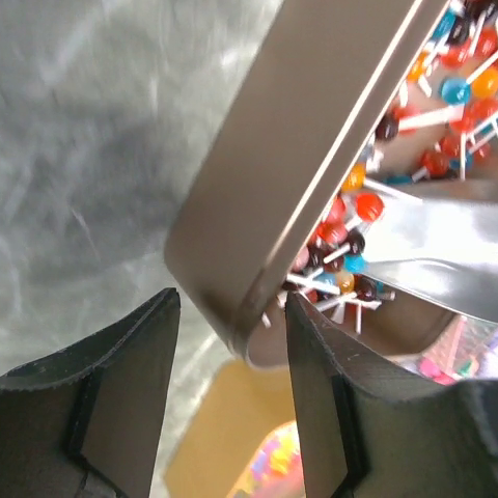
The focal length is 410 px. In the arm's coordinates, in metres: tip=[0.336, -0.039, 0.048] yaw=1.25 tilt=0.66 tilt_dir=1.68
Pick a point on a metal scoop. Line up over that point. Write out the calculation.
Metal scoop: at (489, 251)
Spot straight below the gripper: (232, 299)
Gap right in the image ≈ 0.151 m
Gap up in the image ≈ -0.027 m (as if seen from straight overhead; perspective puts the point's pixel above the landing spot)
Image right, in the arm's axes = (cos(yaw), sin(yaw)) = (cos(1.25), sin(1.25)) = (0.315, 0.949)
Image up, in the arm's axes = (-sin(yaw), cos(yaw)) = (-0.949, 0.315)
Move = gap right × image right + gap up × image up = 0.151 × (0.315, 0.949) + (-0.027) × (-0.949, 0.315) = (0.073, 0.135) m
Goal = tip + move = (0.336, -0.039) + (0.073, 0.135) = (0.409, 0.096) m
Length of the move = √(0.073² + 0.135²) = 0.153 m
Lined up to begin with (within 0.02 m)? 0.153 ≥ 0.02, so no
